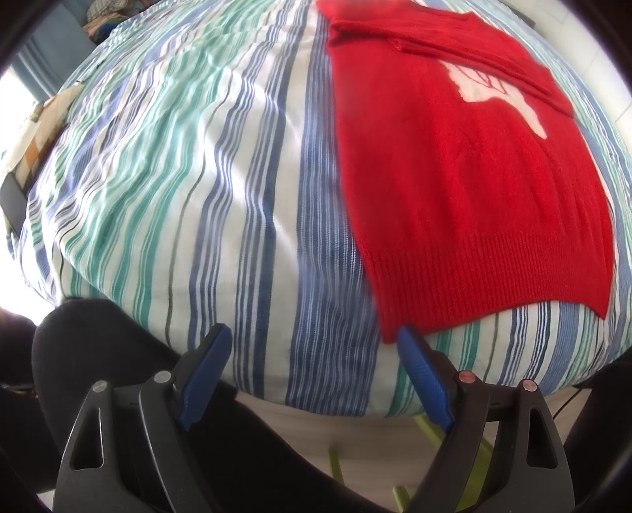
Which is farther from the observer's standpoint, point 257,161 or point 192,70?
point 192,70

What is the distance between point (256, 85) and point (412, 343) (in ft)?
0.719

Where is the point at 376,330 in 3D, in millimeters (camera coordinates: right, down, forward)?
(33, 36, 122)

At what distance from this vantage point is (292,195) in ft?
0.451

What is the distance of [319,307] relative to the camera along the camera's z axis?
12.4cm

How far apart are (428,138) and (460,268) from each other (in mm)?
93

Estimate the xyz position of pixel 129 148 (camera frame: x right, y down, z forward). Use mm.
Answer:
(-174, -108, 164)

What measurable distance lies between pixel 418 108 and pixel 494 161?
2.78 inches

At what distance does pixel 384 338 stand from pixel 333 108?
0.159 metres

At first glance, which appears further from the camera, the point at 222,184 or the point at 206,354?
the point at 222,184

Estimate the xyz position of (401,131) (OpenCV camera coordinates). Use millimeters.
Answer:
(61, -91, 145)

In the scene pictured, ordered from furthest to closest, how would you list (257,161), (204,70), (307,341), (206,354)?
(204,70) → (257,161) → (307,341) → (206,354)

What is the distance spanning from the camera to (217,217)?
0.133m

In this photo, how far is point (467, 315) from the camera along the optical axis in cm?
11.6

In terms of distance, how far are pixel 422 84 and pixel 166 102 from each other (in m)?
0.246

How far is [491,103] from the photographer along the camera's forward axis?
0.479 ft

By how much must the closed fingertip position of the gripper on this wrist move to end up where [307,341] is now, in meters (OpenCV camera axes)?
(-0.003, 0.006, -0.009)

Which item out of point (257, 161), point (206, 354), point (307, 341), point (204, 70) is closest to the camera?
point (206, 354)

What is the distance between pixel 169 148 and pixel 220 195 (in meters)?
0.080

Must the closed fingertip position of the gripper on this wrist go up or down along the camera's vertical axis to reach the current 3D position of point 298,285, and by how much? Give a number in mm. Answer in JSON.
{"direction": "up", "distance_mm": 23}

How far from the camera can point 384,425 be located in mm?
525

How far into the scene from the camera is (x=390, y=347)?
0.121m

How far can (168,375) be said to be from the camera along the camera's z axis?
0.222 ft

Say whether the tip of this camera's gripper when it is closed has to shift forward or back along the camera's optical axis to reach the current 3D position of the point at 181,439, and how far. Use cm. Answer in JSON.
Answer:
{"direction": "back", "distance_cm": 8.6}

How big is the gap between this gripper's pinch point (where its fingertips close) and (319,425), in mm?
567

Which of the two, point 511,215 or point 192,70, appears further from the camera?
point 192,70

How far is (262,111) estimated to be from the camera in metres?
0.156
